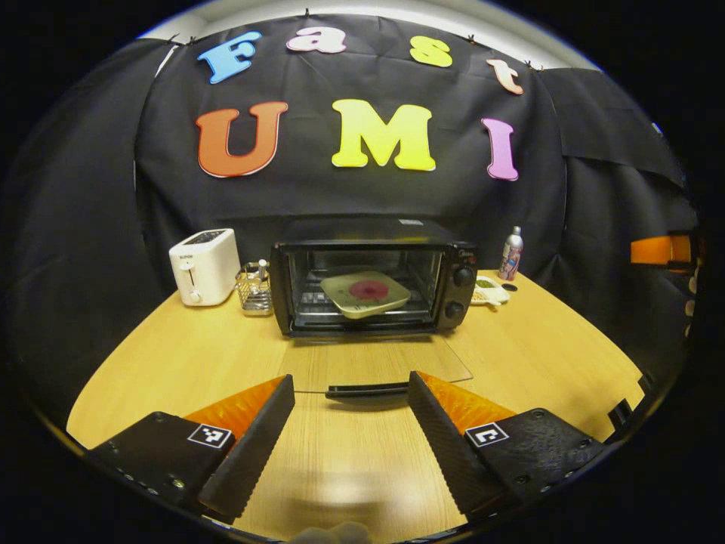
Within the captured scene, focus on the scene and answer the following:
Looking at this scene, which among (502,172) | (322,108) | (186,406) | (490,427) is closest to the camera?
(490,427)

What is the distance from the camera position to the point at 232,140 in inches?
21.52

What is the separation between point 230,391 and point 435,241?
15.65 inches

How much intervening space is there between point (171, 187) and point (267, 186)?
0.34 metres

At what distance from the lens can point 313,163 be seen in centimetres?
61.6

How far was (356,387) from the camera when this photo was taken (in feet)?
0.88

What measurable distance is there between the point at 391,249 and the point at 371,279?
0.497 ft

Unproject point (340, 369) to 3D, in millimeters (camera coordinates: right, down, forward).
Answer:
(-31, 165, 333)

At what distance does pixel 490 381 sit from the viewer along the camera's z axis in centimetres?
29.4

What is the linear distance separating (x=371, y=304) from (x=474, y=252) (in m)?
0.19

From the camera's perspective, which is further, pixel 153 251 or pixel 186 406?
pixel 153 251

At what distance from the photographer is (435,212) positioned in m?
0.71

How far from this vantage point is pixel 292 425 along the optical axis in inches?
9.05

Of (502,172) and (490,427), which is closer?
(490,427)

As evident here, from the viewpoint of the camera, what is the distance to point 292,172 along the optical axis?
24.16 inches

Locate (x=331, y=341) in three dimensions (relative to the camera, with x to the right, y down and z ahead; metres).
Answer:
(-0.053, 0.135, 0.396)

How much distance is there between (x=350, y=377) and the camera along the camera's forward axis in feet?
1.04
